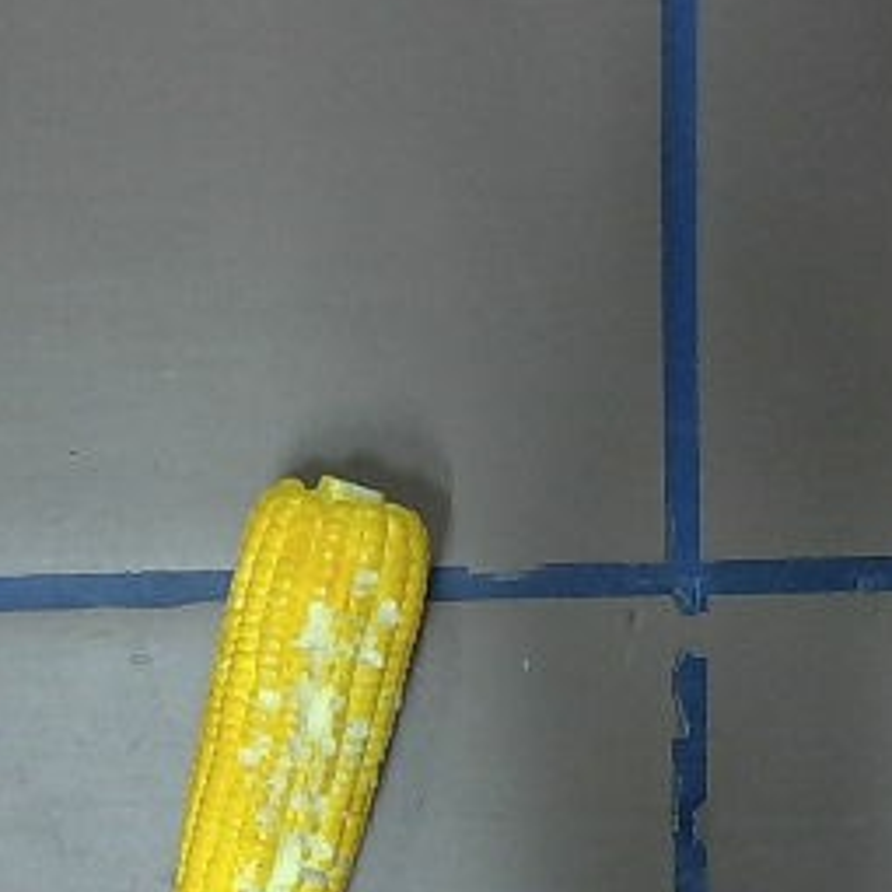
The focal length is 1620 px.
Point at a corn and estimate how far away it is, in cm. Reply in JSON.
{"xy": [330, 585], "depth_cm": 41.7}
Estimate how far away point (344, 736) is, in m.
0.426
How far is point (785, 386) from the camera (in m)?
0.459
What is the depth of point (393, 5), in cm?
44.6
